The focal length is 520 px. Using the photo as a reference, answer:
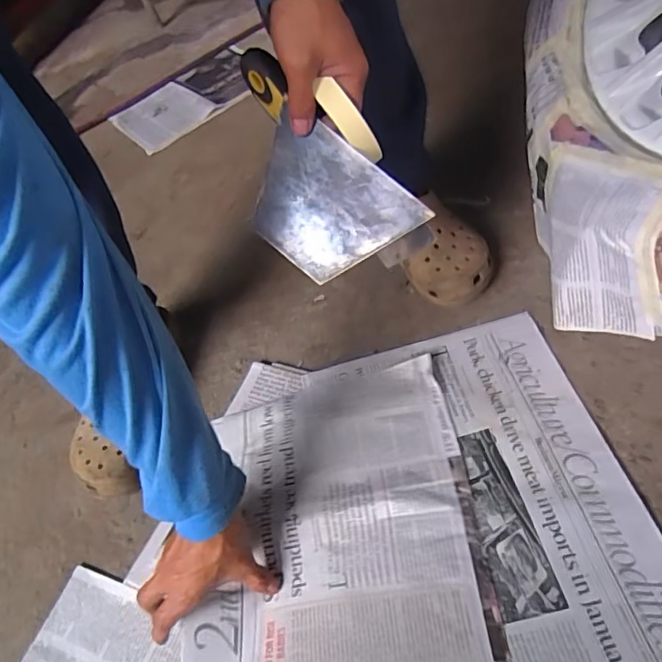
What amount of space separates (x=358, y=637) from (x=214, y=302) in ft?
1.64

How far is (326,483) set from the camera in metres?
0.52

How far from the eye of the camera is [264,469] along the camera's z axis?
0.54 metres

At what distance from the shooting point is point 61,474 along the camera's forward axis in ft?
2.08

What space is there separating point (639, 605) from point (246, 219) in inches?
29.54

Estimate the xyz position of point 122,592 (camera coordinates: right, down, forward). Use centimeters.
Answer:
(-20.8, 26.1, 52.0)

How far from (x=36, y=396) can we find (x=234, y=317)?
0.30 meters

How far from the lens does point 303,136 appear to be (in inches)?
15.75

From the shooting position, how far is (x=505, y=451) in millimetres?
509

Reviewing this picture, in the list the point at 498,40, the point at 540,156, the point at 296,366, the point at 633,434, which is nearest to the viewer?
the point at 633,434

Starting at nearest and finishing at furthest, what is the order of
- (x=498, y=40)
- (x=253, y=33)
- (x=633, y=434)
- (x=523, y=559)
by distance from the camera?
(x=523, y=559) < (x=633, y=434) < (x=498, y=40) < (x=253, y=33)

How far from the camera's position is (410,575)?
0.45m

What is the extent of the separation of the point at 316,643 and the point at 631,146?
525 mm

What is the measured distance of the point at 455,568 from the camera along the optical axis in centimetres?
44.9

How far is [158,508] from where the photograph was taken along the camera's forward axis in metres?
0.39

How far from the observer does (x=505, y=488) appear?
488 mm

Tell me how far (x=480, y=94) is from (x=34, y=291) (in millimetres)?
867

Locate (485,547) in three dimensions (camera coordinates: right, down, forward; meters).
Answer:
(0.136, 0.190, 0.458)

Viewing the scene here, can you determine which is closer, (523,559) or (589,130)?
(523,559)

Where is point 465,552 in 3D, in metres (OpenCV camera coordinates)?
(0.117, 0.194, 0.455)

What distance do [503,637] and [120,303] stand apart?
0.38 m

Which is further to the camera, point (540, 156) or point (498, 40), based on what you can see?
point (498, 40)

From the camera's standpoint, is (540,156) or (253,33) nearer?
(540,156)
